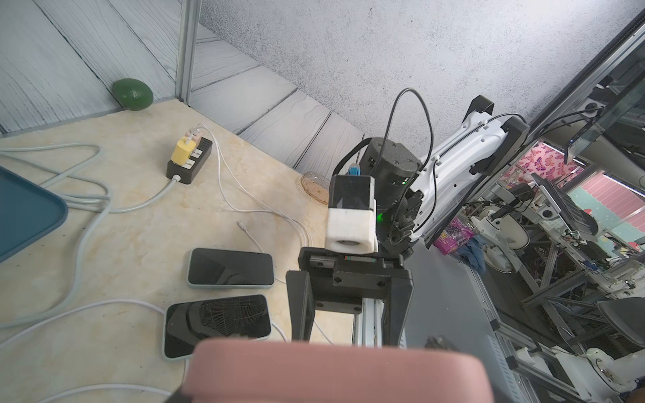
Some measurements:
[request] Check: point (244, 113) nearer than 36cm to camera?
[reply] no
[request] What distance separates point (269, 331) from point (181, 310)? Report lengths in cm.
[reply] About 13.4cm.
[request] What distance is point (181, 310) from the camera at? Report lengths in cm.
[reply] Somewhere near 32.6cm.
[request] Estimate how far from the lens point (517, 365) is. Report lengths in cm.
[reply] About 61.9cm.
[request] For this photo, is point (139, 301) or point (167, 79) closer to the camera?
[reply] point (139, 301)
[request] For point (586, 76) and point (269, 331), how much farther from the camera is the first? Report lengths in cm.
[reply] Approximately 20.8cm.
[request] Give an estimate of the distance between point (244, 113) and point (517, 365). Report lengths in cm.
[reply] Around 106.2cm.
